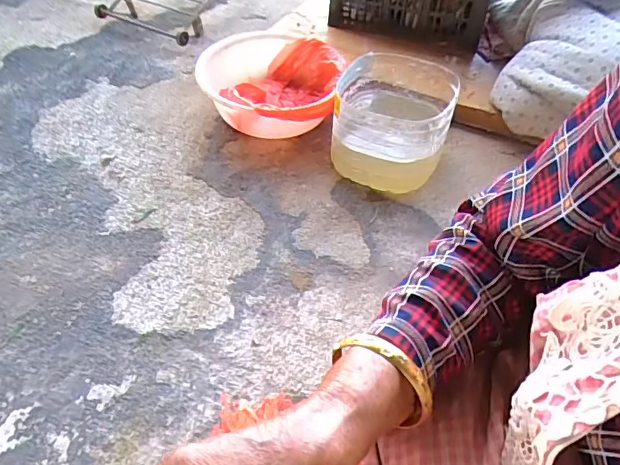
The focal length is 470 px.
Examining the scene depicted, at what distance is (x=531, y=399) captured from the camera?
0.232m

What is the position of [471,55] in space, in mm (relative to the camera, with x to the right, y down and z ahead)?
(473, -519, 1381)

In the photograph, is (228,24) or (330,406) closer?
(330,406)

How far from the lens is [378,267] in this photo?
3.065 ft

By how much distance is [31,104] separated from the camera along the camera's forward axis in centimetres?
122.8

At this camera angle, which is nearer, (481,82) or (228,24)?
(481,82)

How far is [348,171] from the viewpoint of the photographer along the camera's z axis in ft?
3.531

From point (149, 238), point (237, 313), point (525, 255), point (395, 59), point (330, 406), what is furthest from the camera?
point (395, 59)

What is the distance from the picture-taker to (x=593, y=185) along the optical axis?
246 mm

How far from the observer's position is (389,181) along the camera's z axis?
1.094 m

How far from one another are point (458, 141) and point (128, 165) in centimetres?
79.3

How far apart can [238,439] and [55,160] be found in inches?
42.17

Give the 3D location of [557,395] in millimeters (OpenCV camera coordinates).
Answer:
(114, 75, 217)

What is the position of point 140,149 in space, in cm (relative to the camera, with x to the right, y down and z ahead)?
(-40.1, -19.8, 111.9)

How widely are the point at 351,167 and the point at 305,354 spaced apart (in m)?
0.453

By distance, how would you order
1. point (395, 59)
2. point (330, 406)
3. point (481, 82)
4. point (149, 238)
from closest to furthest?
point (330, 406), point (149, 238), point (395, 59), point (481, 82)

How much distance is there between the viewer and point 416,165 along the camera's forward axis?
1.096 m

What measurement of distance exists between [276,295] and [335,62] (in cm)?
63.1

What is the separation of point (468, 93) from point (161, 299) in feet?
3.014

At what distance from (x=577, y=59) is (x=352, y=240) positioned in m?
0.626

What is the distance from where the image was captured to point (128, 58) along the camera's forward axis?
139.6 cm

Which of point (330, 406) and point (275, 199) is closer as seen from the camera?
point (330, 406)

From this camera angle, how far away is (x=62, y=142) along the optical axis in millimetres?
1132
